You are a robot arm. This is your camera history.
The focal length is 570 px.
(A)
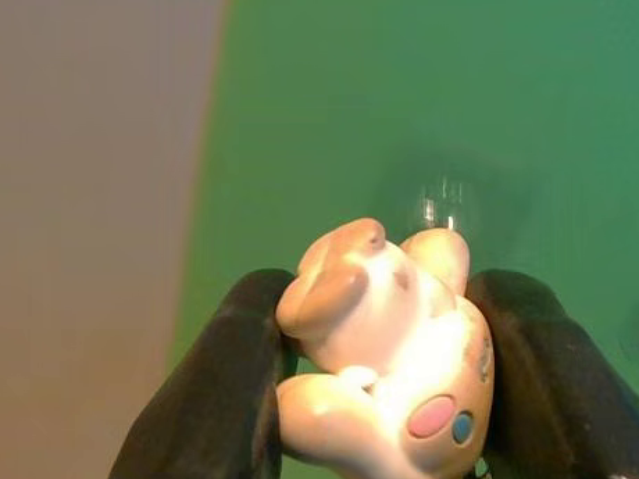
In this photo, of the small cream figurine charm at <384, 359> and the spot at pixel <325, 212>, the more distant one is the spot at pixel <325, 212>.
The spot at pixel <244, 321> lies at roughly seventy-nine millimetres from the camera.
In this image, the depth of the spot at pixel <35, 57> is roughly two hundred thirty millimetres.
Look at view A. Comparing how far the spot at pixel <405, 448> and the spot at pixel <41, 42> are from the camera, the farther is the spot at pixel <41, 42>.
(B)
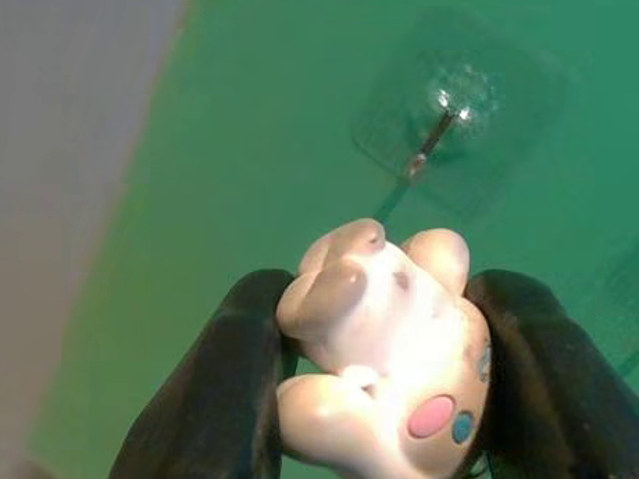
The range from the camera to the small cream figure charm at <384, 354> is seventy-six millimetres.
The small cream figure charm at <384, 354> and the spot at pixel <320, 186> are one hundred thirty-four millimetres apart.
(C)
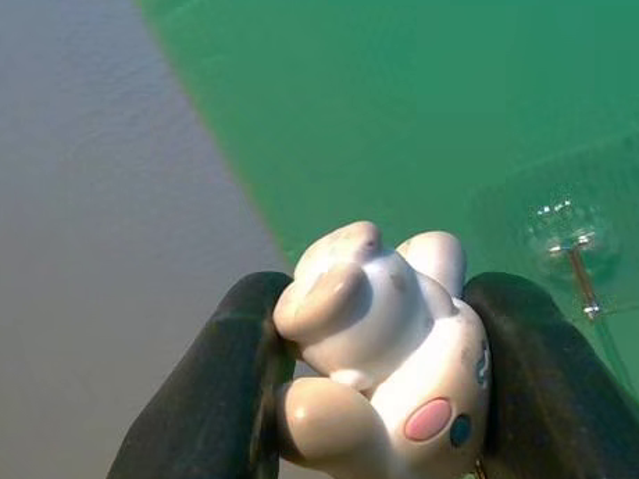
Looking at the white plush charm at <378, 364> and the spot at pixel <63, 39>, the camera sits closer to the white plush charm at <378, 364>.
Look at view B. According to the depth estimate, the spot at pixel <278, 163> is two hundred seven millimetres from the camera.
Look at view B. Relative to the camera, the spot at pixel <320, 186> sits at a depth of two hundred five millimetres.
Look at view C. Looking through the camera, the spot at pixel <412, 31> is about one hundred fifty-three millimetres away.
